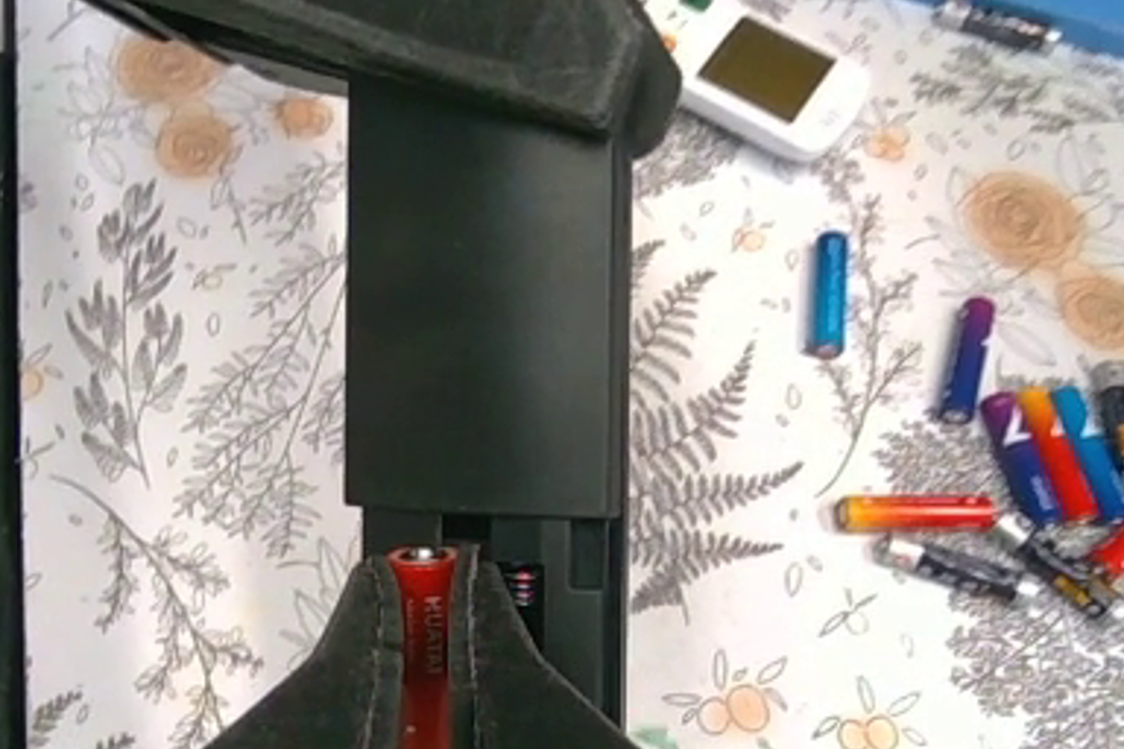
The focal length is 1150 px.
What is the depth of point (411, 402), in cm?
15.1
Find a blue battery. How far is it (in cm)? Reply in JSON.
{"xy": [1081, 428], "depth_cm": 34.2}
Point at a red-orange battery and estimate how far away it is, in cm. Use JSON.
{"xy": [425, 571], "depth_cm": 13.4}
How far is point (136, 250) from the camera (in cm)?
38.1
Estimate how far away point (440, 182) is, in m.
0.148
